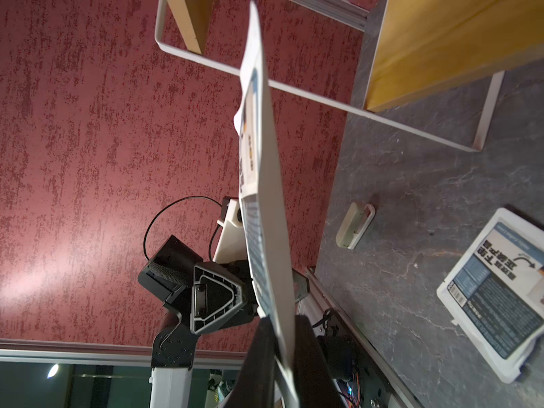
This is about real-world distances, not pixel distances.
Distance, the spot at pixel column 420, row 308 to the spot at pixel column 389, row 226?
13.0 cm.

What is the Euclidean distance between the spot at pixel column 321, row 69 and the spot at pixel column 503, row 273?
64.3 cm.

Please tell me the depth of the spot at pixel column 503, row 273 as seen from the camera.
21.5 cm.

Order the spot at pixel column 77, row 165 and the spot at pixel column 543, row 272 by distance to the camera: which is closest?
The spot at pixel column 543, row 272.

What is the depth value of the spot at pixel column 420, row 308?
31.1 cm.

Which of these is closer to the viewer: the spot at pixel column 122, row 222 or the spot at pixel column 389, row 226?
The spot at pixel column 389, row 226.

